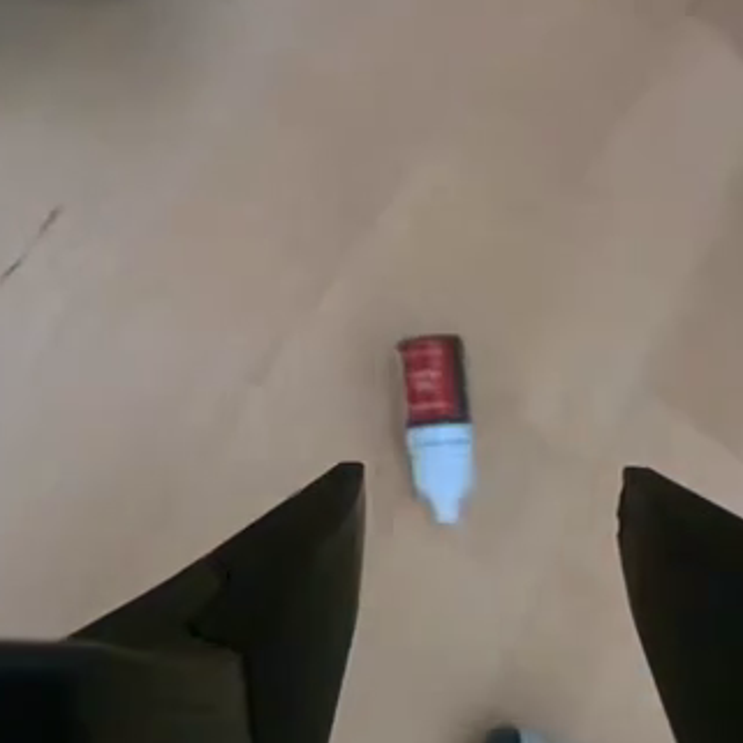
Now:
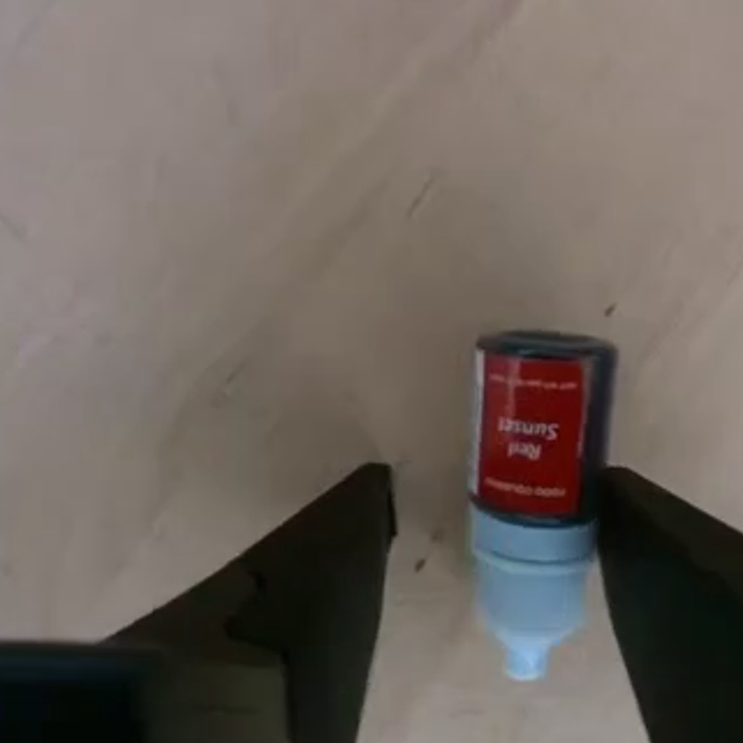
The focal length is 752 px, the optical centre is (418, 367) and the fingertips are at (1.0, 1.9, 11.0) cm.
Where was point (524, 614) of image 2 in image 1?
[438, 478]
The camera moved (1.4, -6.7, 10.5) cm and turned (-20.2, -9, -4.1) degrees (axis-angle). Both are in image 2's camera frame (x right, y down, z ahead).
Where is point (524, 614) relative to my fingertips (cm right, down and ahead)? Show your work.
Match in image 1: (438, 478)
Lens distortion: small
With the camera's turn undone = (438, 478) rotated by (20.2, 9, 4.1) degrees = (561, 215)
Disparity in y = 215 - 614 = -399 px
Pixels from centre = 215 - 367 = -152 px
Depth = (focal length * move down - pixels from centre * move ahead) / disparity = (752 * (-6.7) - (-152) * 10.5) / (-399) = (-5038.4 - (-1596)) / (-399) = -3442.4 / (-399) = 8.6 cm
Right of the camera = (x - centre x) * depth / focal length = (524 - 418) * 8.6 / 752 = 1.2 cm
Down from the camera = (y - centre y) * depth / focal length = (614 - 367) * 8.6 / 752 = 2.8 cm
From the fingertips = (right, down, depth) - fingertips = (1.2, 2.8, 8.6) - (1.0, 1.9, 11.0) = (0.2, 0.9, -2.4) cm
If I closed now, would that point be between the fingertips? maybe
